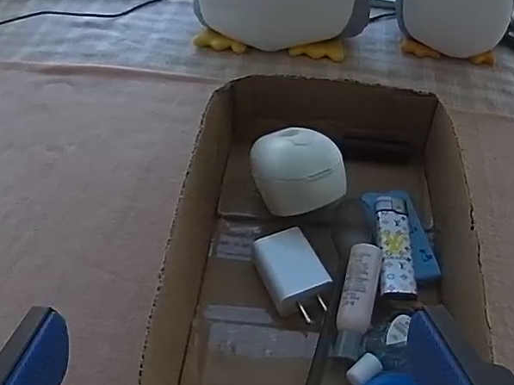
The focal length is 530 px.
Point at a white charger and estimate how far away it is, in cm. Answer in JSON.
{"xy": [293, 276], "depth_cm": 31.0}
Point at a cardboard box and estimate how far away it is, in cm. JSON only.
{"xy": [221, 377], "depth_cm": 28.8}
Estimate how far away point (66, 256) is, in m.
0.356
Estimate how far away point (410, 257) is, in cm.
31.6
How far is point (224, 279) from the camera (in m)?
0.335
